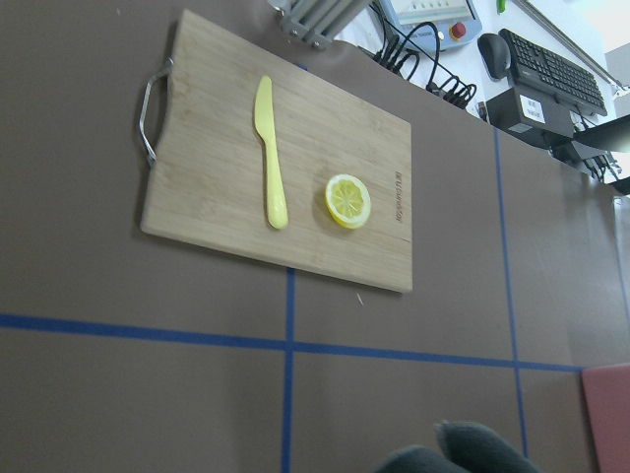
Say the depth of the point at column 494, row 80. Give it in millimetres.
1035 mm.
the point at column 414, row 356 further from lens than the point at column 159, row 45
Yep.
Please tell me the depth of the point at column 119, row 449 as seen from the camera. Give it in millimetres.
369 mm.
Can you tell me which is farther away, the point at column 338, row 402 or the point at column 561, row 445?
The point at column 561, row 445.
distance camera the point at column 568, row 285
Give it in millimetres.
820 mm.
